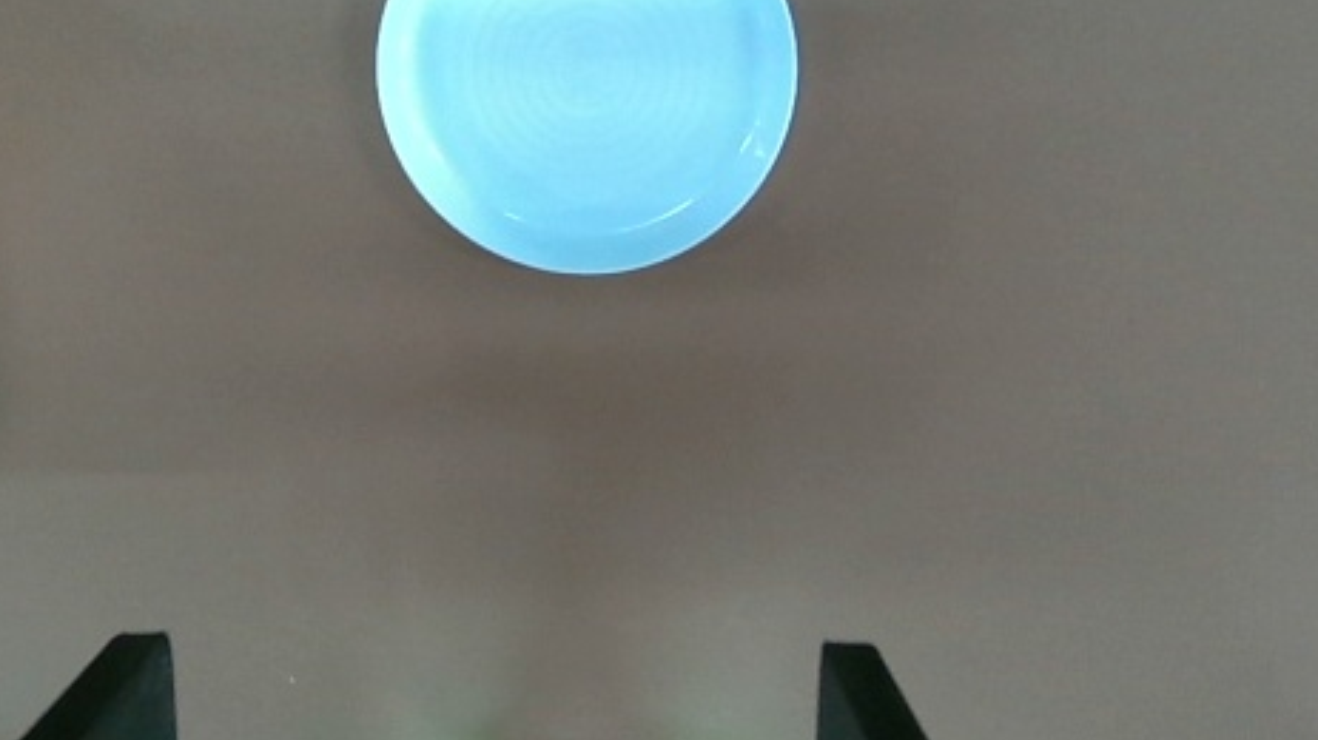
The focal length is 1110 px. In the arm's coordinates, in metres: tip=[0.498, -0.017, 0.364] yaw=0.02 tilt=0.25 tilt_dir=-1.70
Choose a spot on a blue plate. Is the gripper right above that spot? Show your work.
Blue plate: pixel (590, 66)
Where the gripper would land: (576, 110)
Gap right in the image ≈ 0.006 m
Gap up in the image ≈ 0.020 m
Image right, in the arm's axes = (cos(yaw), sin(yaw)) = (cos(0.02), sin(0.02)) = (1.000, 0.020)
Image up, in the arm's axes = (-sin(yaw), cos(yaw)) = (-0.020, 1.000)
Move = gap right × image right + gap up × image up = 0.006 × (1.000, 0.020) + 0.020 × (-0.020, 1.000) = (0.006, 0.020) m
New position = tip + move = (0.498, -0.017) + (0.006, 0.020) = (0.504, 0.003) m
Distance to move = √(0.006² + 0.020²) = 0.021 m
Lined up (within 0.02 m)? 0.021 ≥ 0.02, so no
